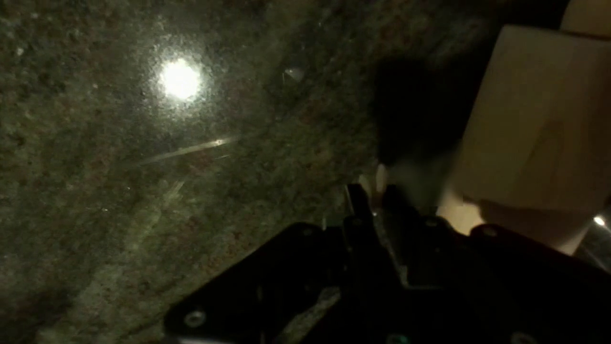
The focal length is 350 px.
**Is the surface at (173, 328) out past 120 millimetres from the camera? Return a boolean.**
false

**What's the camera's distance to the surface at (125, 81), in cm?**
Roughly 19.1 centimetres from the viewpoint.

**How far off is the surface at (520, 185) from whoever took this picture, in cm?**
About 14.0 centimetres.

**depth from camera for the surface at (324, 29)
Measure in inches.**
That's 6.8 inches.

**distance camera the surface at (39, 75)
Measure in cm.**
It's about 19.0 centimetres away.

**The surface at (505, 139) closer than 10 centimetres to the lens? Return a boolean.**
false

